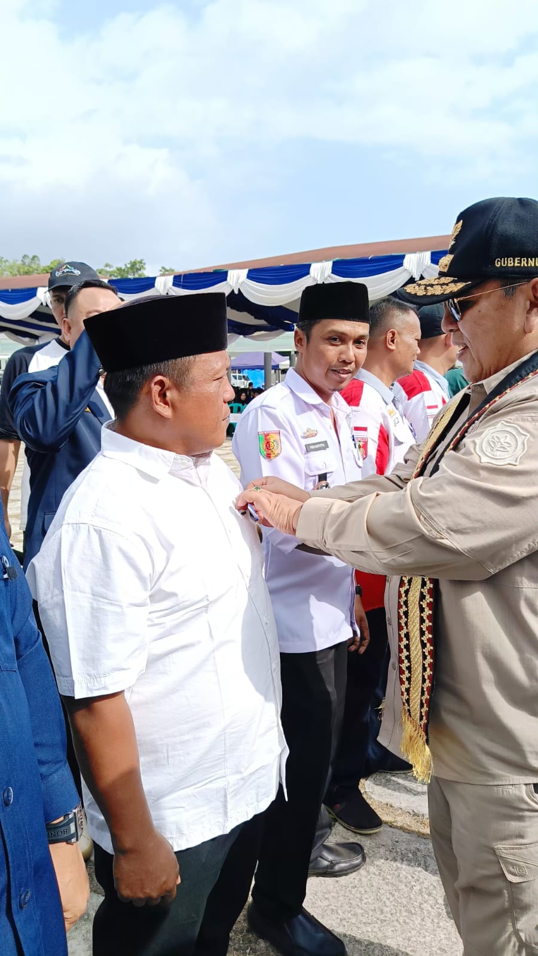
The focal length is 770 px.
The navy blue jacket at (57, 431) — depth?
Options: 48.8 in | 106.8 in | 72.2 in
72.2 in
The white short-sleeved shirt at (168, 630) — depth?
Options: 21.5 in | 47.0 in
47.0 in
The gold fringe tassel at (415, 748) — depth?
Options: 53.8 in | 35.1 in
53.8 in
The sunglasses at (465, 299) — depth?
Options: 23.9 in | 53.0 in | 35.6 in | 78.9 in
53.0 in
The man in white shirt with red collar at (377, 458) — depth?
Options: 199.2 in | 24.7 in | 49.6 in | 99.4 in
99.4 in
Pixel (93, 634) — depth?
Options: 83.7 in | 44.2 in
44.2 in
